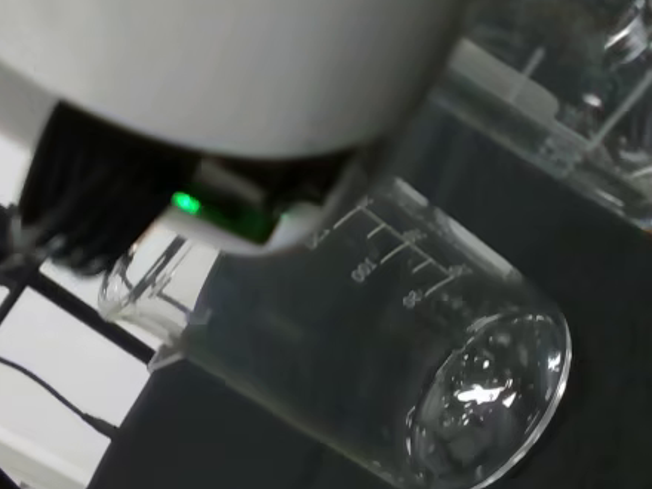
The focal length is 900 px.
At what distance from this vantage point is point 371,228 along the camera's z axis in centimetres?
24.1

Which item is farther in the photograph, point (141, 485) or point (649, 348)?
point (141, 485)

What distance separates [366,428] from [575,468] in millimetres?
57

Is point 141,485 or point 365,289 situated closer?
point 365,289

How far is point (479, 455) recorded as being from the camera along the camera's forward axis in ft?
0.725

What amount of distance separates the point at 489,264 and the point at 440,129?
5.94 inches

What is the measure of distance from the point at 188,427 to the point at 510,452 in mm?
222

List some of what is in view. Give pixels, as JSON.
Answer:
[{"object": "held beaker", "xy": [617, 86]}]

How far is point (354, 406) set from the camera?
231 mm

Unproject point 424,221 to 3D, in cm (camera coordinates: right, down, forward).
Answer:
(2.5, -0.6, 22.9)

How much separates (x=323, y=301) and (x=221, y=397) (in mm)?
169

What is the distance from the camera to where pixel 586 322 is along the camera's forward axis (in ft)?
0.724

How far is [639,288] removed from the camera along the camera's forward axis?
0.697 feet

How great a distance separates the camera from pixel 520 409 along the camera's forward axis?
8.61 inches

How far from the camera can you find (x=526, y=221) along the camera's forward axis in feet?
0.895

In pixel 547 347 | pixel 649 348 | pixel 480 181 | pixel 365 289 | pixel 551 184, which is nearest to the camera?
pixel 649 348

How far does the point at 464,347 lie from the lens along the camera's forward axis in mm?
250

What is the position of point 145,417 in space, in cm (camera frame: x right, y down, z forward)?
(-9.3, 9.0, 46.7)
